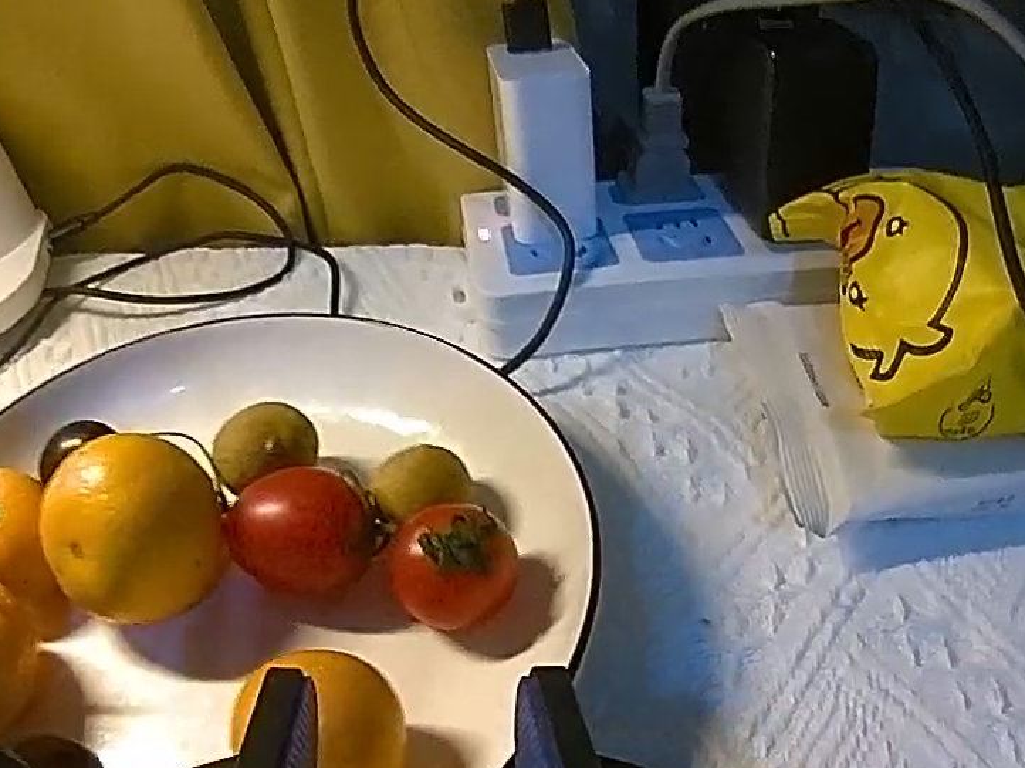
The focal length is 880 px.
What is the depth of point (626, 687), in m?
0.182
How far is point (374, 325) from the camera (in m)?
0.240
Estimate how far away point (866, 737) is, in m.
0.163
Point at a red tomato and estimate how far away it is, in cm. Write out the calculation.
Position in the image: (453, 568)
Edges: (394, 594), (510, 536)
Size in pixels = √((510 − 394)² + (594 − 536)²) = 130 px
Physical size ≈ 2.7 cm
Distance from the camera = focal length × physical size ÷ size in pixels = 880 × 2.7 ÷ 130 = 18.3 cm
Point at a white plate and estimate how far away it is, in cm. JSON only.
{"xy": [145, 697], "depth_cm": 18.7}
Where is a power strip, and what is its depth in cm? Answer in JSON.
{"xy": [658, 267], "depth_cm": 25.7}
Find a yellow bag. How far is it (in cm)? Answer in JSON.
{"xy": [941, 345], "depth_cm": 18.0}
